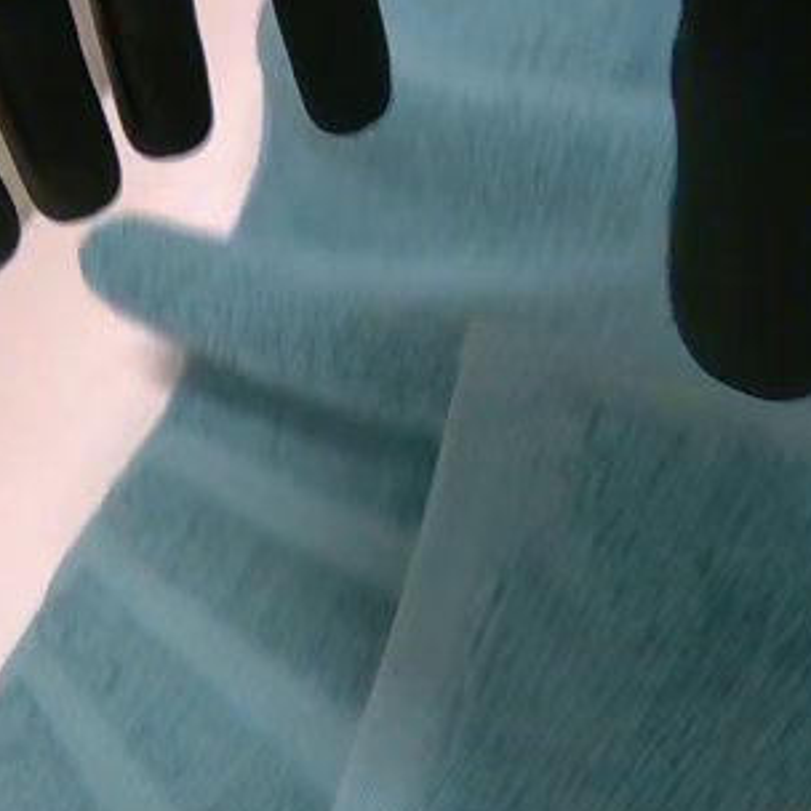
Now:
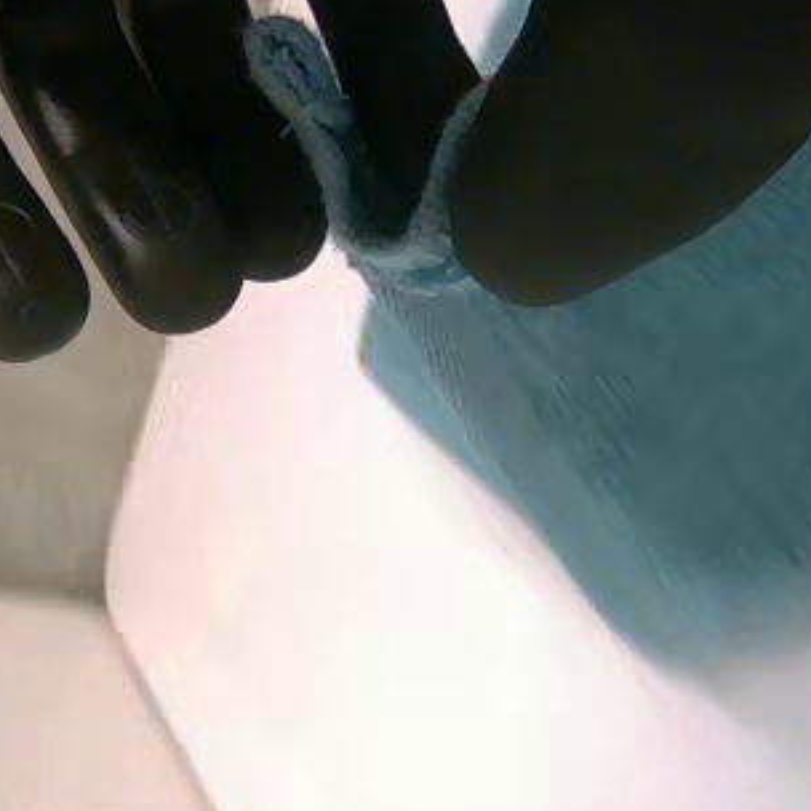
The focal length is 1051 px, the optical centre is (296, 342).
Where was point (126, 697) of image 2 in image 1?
out of view
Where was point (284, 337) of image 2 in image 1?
out of view
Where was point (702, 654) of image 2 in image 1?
out of view
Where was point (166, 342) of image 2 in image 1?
out of view
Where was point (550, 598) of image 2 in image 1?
out of view
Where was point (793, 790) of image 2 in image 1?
out of view
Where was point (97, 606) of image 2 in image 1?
out of view
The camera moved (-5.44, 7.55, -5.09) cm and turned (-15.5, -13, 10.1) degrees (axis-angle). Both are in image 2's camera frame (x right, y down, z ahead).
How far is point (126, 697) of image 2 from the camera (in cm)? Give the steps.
Same point in image 1: out of view, so can't triangulate
Depth ≈ 56.6 cm
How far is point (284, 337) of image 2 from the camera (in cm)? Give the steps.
Same point in image 1: out of view, so can't triangulate
Depth ≈ 52.9 cm
